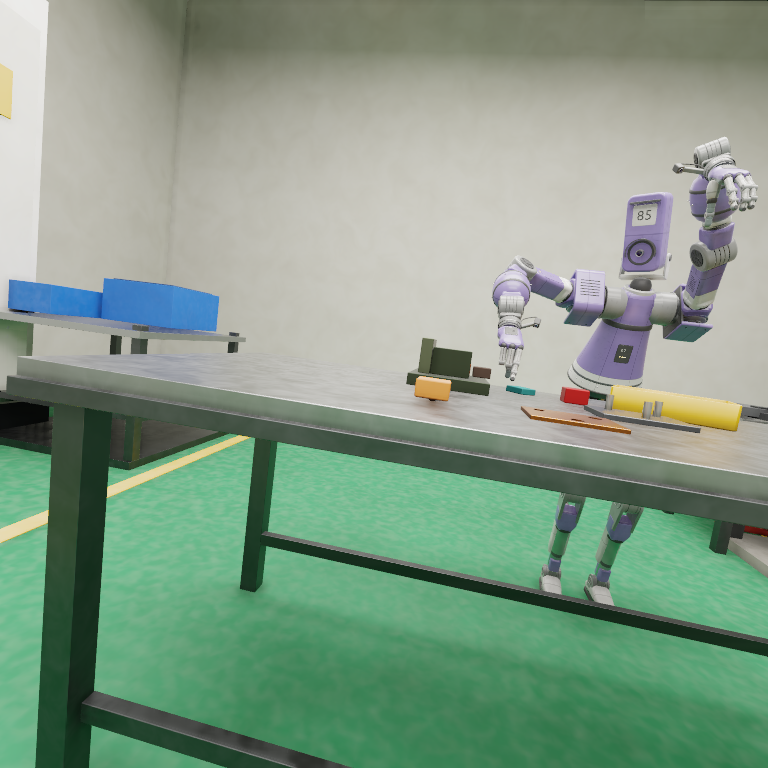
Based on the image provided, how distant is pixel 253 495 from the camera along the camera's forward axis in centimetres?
149.7

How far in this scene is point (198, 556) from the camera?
1709 mm

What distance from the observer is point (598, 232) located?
205.05 inches

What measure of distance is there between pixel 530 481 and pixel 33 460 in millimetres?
2949

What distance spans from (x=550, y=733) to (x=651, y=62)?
6605 mm

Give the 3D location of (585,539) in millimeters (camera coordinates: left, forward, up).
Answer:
(-1121, 2379, -865)

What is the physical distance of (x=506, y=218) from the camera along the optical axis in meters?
5.377

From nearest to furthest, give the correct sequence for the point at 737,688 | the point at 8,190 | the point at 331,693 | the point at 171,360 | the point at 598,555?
the point at 171,360 < the point at 331,693 < the point at 737,688 < the point at 598,555 < the point at 8,190

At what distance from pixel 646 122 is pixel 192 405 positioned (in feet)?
20.841

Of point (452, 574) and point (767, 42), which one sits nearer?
point (452, 574)

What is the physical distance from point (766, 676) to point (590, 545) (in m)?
0.893

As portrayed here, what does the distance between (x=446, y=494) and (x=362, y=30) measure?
5.956 meters

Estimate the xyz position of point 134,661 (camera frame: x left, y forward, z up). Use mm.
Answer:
(678, 1163, -755)

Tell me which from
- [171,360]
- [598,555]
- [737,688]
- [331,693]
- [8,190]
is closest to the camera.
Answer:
[171,360]

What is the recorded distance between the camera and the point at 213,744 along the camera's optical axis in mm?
744

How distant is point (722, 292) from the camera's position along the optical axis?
16.504 ft

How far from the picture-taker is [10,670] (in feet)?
3.560

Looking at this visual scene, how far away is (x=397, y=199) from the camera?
5.590 metres

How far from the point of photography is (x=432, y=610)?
1.559 m

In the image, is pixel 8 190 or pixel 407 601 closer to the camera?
pixel 407 601

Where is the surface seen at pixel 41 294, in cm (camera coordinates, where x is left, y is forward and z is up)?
(210.4, 262.6, 55.0)

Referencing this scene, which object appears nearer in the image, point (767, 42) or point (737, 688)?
point (737, 688)

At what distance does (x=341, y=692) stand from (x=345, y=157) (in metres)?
5.932
